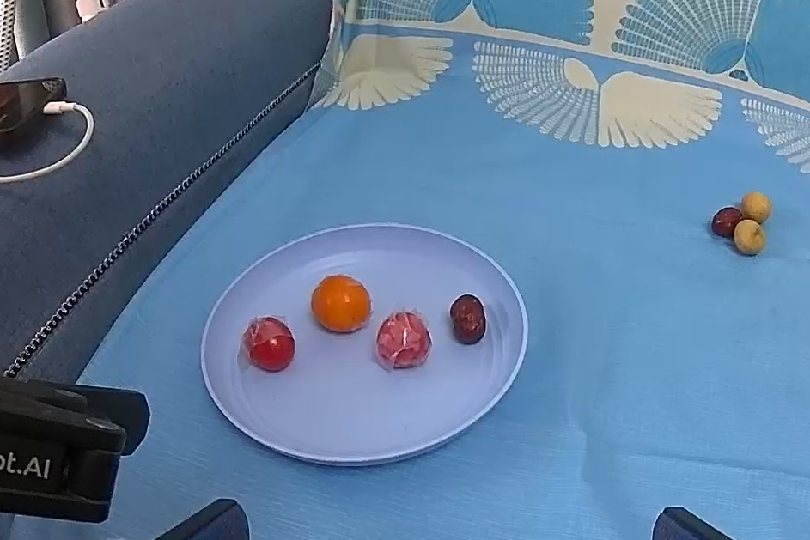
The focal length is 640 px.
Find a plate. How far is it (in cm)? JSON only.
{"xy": [335, 409], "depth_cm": 37.3}
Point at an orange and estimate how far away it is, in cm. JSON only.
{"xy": [339, 305], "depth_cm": 39.9}
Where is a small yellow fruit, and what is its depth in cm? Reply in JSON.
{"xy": [750, 239], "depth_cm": 45.7}
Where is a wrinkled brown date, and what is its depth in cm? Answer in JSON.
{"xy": [468, 316], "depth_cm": 39.9}
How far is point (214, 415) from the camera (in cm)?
36.7
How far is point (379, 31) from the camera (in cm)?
67.5
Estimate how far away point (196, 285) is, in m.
0.434
